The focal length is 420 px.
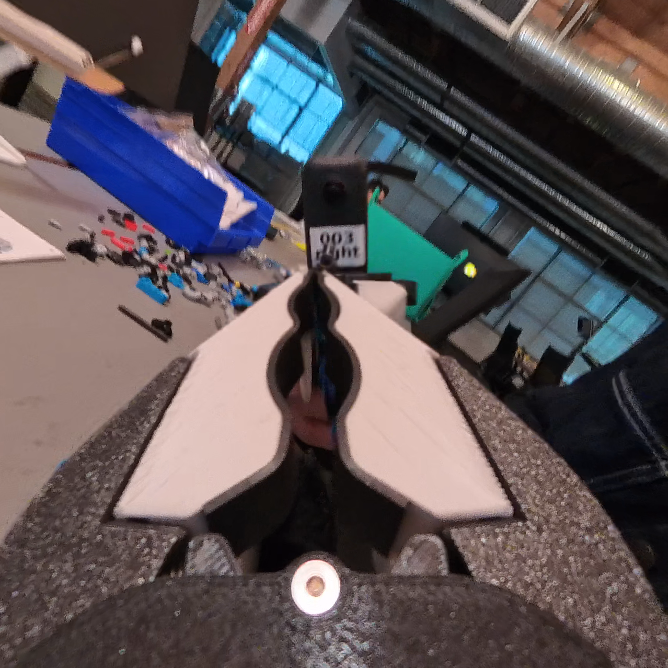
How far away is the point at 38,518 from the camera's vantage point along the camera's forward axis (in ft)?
0.206

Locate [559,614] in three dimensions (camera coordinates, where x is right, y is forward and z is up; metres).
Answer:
(0.028, 0.055, -0.035)

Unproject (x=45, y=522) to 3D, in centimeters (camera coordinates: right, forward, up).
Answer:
(-4.3, 6.2, -2.8)

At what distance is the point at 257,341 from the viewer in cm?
9.9

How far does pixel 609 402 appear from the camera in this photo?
13.34 inches

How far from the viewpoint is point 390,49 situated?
482.4 cm

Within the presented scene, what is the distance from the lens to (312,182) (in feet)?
0.924

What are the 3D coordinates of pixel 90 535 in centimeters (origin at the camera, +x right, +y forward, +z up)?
(-3.5, 6.1, -2.9)

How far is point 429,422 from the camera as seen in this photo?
8.0 cm

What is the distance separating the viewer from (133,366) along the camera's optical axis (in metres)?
0.288

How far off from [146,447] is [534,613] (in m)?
0.062

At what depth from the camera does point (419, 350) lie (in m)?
0.098

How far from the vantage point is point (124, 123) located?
1.744 ft

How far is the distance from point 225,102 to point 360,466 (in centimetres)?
442.4
